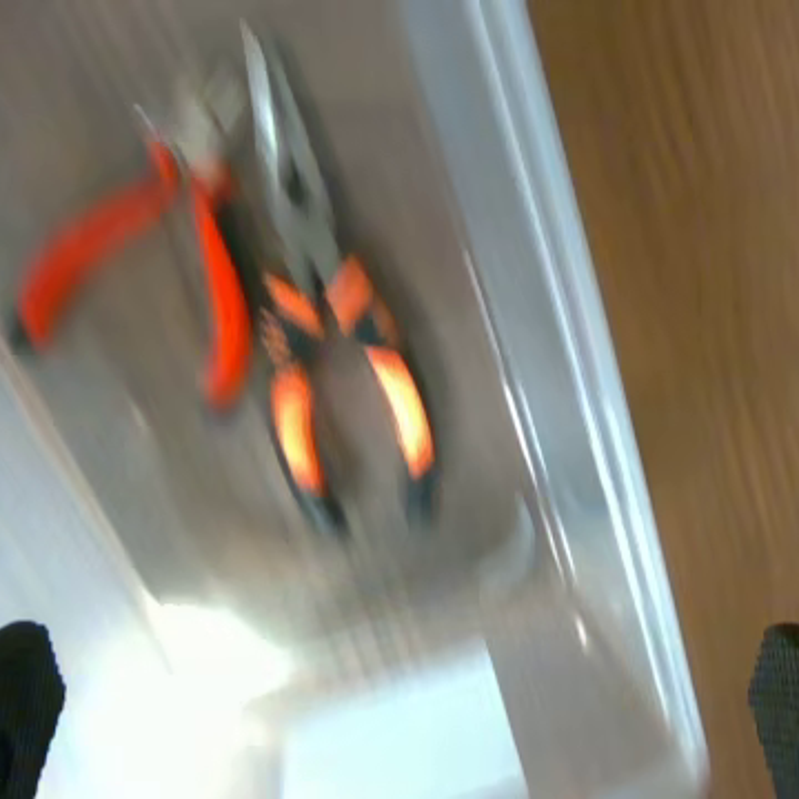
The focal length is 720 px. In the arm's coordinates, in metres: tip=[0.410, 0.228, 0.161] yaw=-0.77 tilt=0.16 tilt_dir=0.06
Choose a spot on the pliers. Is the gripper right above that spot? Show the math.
Pliers: pixel (327, 280)
Going straight down, the gripper lands at: (352, 351)
Error right in the image ≈ -0.009 m
Error up in the image ≈ 0.025 m
Image right, in the arm's axes = (cos(yaw), sin(yaw)) = (cos(-0.77), sin(-0.77)) = (0.718, -0.696)
Image up, in the arm's axes = (-sin(yaw), cos(yaw)) = (0.696, 0.718)
Move = error right × image right + error up × image up = -0.009 × (0.718, -0.696) + 0.025 × (0.696, 0.718) = (0.011, 0.024) m
Target = tip + move = (0.410, 0.228) + (0.011, 0.024) = (0.421, 0.252) m
Distance to move = √(0.011² + 0.024²) = 0.026 m
Lined up (within 0.02 m)? 0.026 ≥ 0.02, so no
